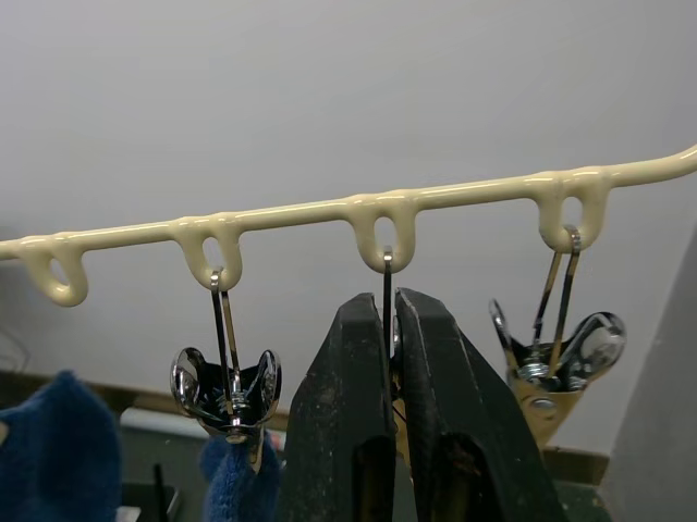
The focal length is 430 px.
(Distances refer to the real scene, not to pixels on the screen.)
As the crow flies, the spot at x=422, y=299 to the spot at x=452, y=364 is two centimetres.
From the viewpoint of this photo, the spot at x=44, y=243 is thirteen centimetres away.
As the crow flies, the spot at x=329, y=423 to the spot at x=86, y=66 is ninety-six centimetres.
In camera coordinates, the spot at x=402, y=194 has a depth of twelve centimetres.
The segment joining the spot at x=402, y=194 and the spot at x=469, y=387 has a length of six centimetres.
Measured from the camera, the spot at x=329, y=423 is six centimetres away.
